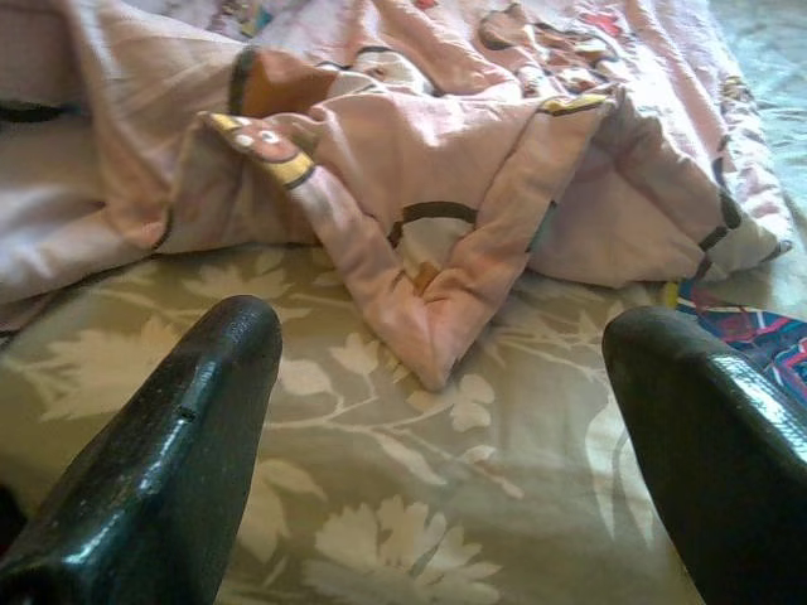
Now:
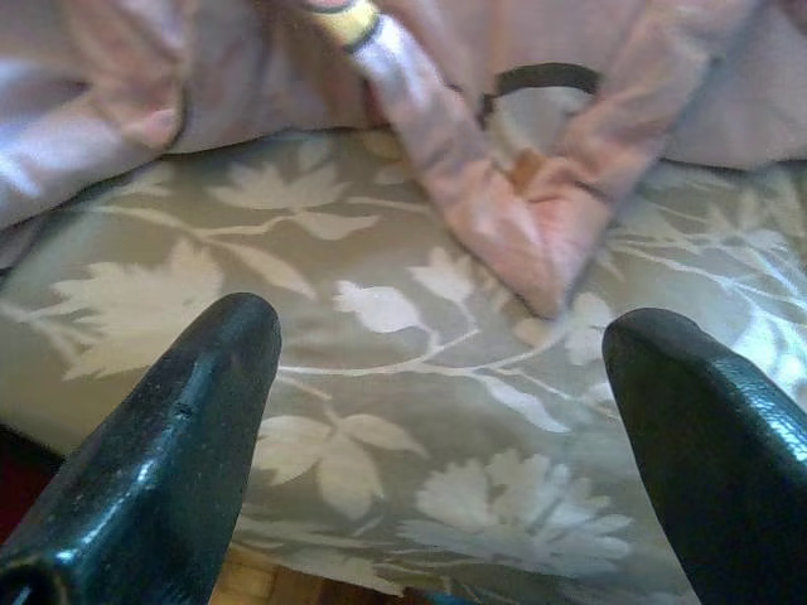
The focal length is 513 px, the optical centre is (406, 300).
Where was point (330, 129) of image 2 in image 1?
[284, 244]
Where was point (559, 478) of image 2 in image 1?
[437, 525]
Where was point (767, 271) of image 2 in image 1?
hidden
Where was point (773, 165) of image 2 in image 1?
[634, 284]
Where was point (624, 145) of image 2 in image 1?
[495, 261]
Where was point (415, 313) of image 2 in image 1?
[327, 381]
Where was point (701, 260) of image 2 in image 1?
[571, 354]
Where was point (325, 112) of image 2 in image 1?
[280, 231]
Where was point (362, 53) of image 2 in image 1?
[298, 190]
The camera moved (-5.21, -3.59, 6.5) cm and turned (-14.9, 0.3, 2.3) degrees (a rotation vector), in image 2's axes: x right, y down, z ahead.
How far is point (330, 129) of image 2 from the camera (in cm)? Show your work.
In image 1: (284, 244)
Lens distortion: small
Without the rotation = (284, 244) rotated by (14.9, -0.3, -2.3) degrees = (268, 107)
Parallax in x = 268 − 330 = -62 px
Pixels from centre = 268 − 406 = -138 px
Depth = (focal length × move right − pixels from centre × move ahead) / parallax = (513 × (-5.21) − (-138) × 6.5) / (-62) = (-2672.73 − (-897)) / (-62) = -1775.73 / (-62) = 28.6 cm
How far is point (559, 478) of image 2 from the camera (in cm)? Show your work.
In image 1: (437, 525)
Lens distortion: small
Without the rotation = (437, 525) rotated by (14.9, -0.3, -2.3) degrees = (438, 378)
Parallax in x = 438 − 559 = -121 px
Pixels from centre = 438 − 406 = 32 px
Depth = (focal length × move right − pixels from centre × move ahead) / parallax = (513 × (-5.21) − 32 × 6.5) / (-121) = (-2672.73 − 208) / (-121) = -2880.73 / (-121) = 23.8 cm
